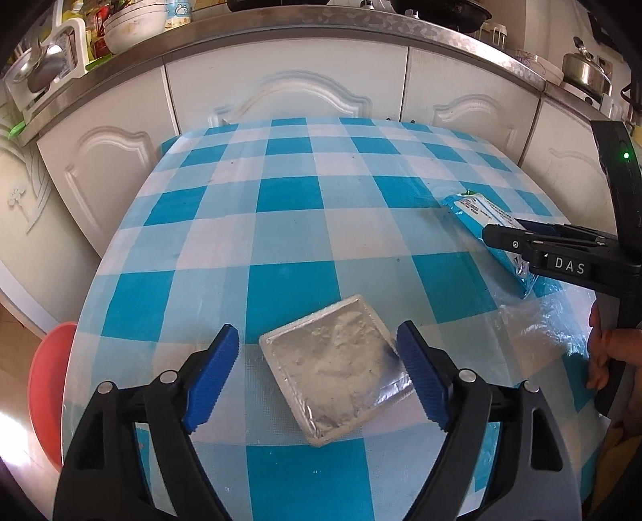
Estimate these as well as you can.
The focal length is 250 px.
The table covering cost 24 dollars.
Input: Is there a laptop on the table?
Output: No, there isn't.
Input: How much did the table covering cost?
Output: The table covering cost 24 dollars.
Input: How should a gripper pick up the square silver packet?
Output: Gently, by two opposite edges.
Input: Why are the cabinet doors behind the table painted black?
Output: The cabinet doors are actually white, not black.
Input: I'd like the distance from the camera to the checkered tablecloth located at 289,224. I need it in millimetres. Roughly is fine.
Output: 189 mm
